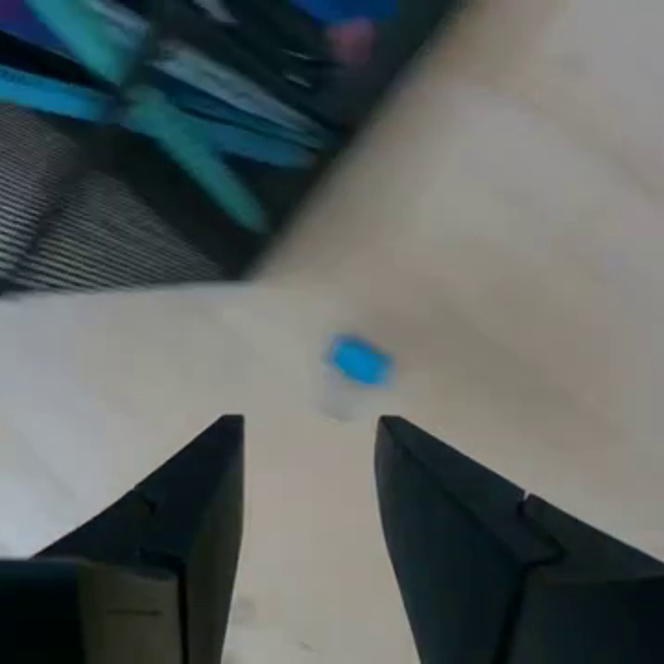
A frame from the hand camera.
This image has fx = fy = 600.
1. How far is the small blue clip @ (358,362) from the end of the gripper fingers?
About 61 millimeters from the small blue clip @ (358,362).
